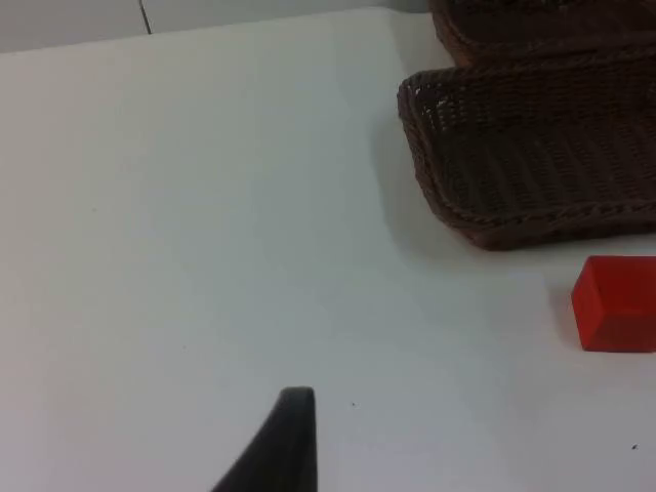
A straight line from the red cube at pixel <615, 304> to the spot at <155, 54> would be 54.3 cm long.
The camera's distance to the red cube at pixel <615, 304> comes out to 41.1 cm.
Looking through the camera, the spot at <119, 87> is about 66.6 cm away.
Of the spot at <16, 34> and the spot at <597, 84>, the one in front from the camera's view is the spot at <597, 84>.
